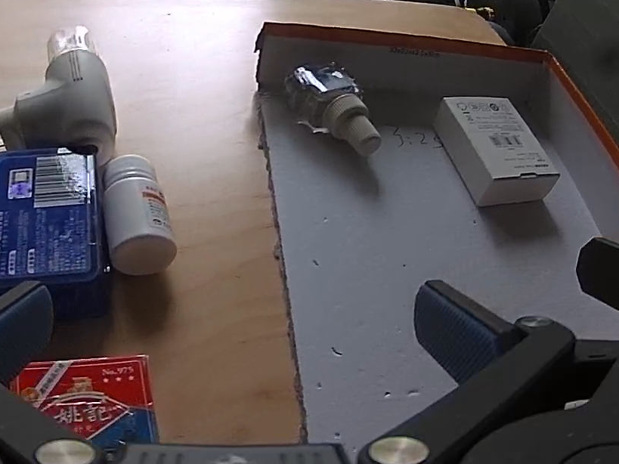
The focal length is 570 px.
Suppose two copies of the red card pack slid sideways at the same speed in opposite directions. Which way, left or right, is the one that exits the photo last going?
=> right
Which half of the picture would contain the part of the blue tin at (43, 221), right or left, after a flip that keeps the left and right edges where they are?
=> left
